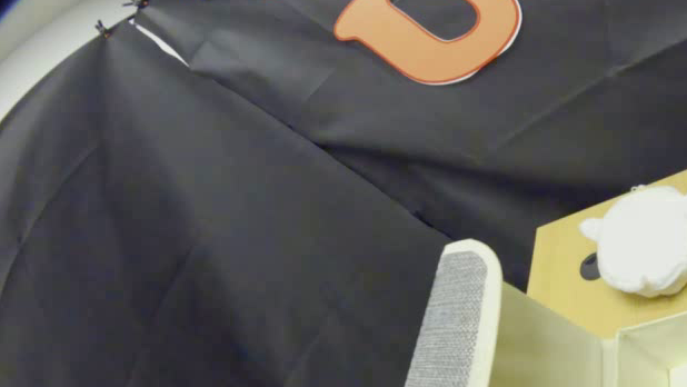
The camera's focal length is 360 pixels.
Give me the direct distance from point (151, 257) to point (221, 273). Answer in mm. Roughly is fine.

about 186 mm

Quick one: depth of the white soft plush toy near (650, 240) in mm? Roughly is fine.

about 305 mm

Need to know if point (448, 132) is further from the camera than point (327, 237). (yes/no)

no

